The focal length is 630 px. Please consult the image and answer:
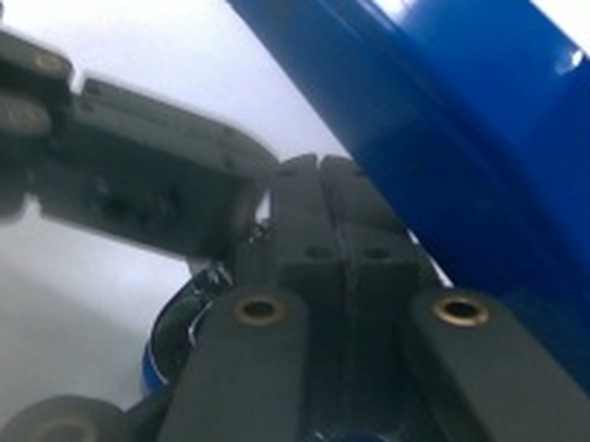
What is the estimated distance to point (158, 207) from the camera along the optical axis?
0.113 m

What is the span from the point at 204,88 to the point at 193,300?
0.363 ft

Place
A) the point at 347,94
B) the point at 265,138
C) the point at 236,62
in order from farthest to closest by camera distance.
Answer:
1. the point at 236,62
2. the point at 265,138
3. the point at 347,94

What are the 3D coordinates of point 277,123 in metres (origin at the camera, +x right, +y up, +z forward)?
(-0.006, 0.032, 0.206)

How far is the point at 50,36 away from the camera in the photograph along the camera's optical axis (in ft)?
0.861

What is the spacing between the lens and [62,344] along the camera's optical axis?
152mm

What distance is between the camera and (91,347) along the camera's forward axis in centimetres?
15.1

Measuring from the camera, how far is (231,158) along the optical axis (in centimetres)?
11.3

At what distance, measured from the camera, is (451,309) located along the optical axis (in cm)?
7.0

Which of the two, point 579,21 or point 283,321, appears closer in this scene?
point 283,321

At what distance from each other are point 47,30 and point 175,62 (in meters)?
0.073

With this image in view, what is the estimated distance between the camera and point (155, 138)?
107 millimetres

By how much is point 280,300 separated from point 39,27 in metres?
0.249

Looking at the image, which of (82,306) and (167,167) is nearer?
(167,167)

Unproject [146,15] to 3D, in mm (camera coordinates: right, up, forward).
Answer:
(-65, 90, 267)

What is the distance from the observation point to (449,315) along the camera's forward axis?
6.9cm

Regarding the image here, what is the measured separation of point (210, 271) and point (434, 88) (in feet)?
0.241
